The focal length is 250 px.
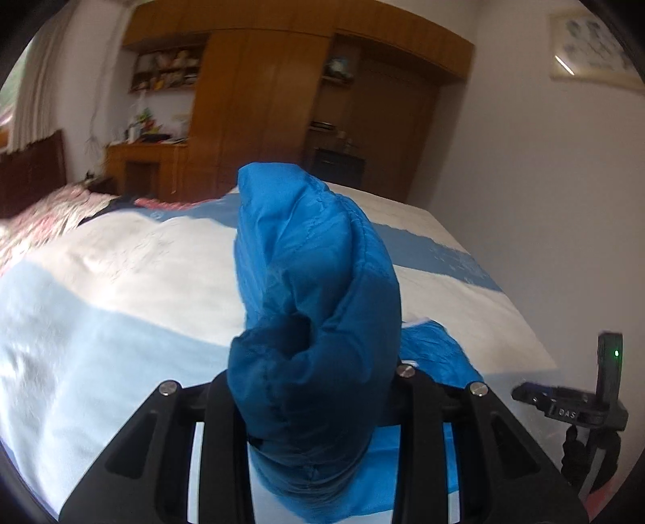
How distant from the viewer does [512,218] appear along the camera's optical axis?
1160 millimetres

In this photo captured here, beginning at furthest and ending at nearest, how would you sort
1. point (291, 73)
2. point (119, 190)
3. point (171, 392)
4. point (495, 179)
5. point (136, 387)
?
1. point (119, 190)
2. point (291, 73)
3. point (495, 179)
4. point (136, 387)
5. point (171, 392)

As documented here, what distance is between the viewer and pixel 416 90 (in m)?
2.106

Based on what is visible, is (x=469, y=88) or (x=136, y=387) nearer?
(x=136, y=387)

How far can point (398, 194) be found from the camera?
9.062ft

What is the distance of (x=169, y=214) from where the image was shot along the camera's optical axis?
581mm

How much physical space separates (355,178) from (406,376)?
2.015 m

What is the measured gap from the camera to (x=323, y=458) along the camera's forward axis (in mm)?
62

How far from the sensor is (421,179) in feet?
8.010

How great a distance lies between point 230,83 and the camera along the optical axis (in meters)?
1.591

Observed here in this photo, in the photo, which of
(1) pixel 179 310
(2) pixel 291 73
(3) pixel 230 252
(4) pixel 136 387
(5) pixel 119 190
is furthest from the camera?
(5) pixel 119 190

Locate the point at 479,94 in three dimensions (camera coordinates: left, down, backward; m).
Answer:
(-1.304, -1.425, -1.422)

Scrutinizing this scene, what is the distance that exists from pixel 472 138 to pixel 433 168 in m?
0.630

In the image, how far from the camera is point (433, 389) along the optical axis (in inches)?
2.68

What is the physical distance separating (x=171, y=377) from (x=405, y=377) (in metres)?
0.279

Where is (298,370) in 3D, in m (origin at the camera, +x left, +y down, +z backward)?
(0.006, 0.027, -0.060)

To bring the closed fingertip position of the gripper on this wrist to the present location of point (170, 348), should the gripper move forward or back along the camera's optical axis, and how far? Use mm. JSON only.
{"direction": "forward", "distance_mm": 140}

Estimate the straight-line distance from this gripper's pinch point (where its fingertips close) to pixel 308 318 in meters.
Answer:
0.061

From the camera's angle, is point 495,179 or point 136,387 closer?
point 136,387

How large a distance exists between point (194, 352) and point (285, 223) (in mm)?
266

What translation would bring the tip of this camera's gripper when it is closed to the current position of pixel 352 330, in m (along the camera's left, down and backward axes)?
(-0.009, -0.016, 0.061)

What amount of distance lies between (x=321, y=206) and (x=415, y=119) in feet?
9.441

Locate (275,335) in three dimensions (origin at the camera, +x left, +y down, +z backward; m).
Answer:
(0.014, 0.021, -0.070)

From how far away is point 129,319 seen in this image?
0.281 metres

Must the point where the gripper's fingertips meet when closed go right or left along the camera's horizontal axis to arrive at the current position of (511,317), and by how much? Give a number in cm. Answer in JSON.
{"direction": "right", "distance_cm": 53.1}

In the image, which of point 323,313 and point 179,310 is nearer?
point 323,313

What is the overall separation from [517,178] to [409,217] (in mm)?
838
